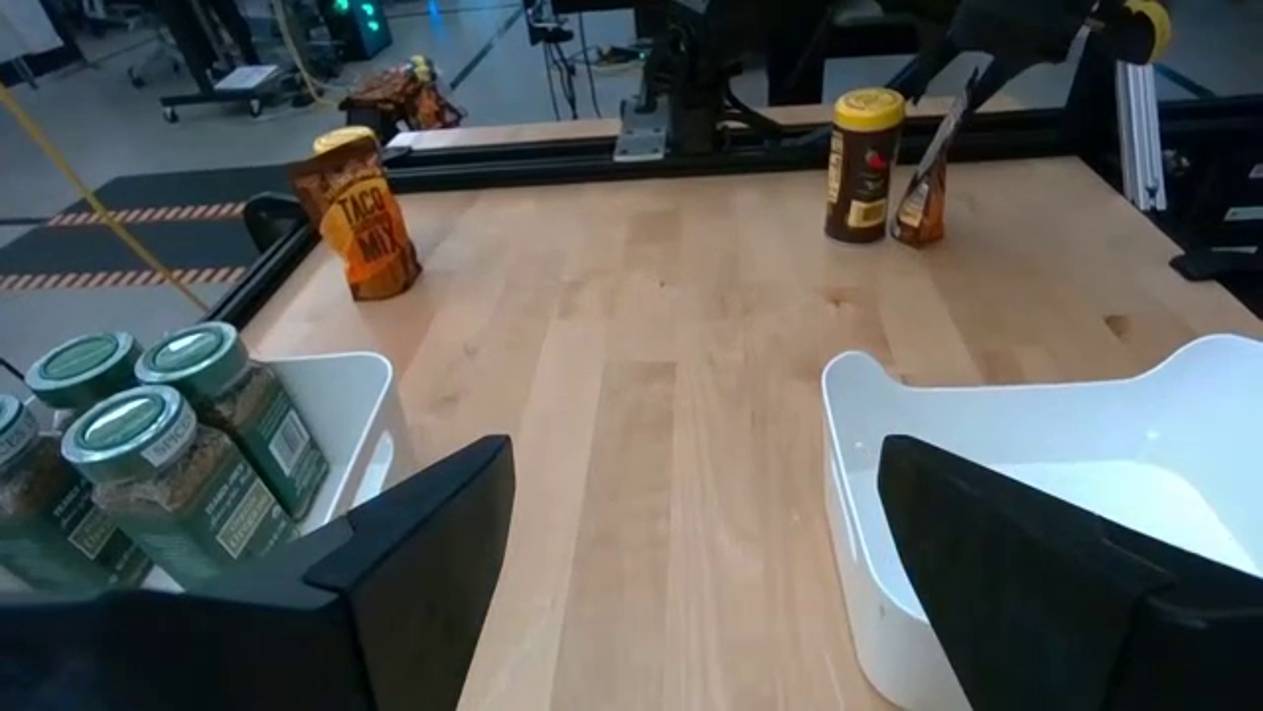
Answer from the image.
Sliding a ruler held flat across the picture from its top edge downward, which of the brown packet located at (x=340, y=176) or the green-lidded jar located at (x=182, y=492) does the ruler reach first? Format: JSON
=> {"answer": "the brown packet"}
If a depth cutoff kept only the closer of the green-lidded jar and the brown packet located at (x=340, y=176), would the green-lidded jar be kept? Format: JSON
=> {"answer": "yes"}
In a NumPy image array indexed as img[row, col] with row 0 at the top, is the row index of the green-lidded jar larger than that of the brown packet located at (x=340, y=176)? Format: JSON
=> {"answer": "yes"}
